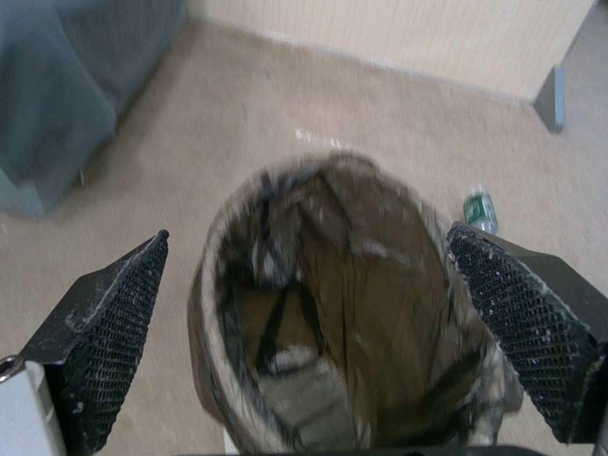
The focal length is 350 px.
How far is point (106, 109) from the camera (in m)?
0.54
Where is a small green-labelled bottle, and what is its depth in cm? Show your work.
Position in the image: (481, 211)
Opposite edges: (464, 215), (494, 208)
Size in the image = √((494 - 464)² + (215 - 208)²) = 31 px
Physical size ≈ 6.0 cm
Distance from the camera = focal length × physical size / size in the image = 350 × 6.0 / 31 = 67.7 cm
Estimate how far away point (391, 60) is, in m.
1.14
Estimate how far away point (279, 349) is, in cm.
48.0
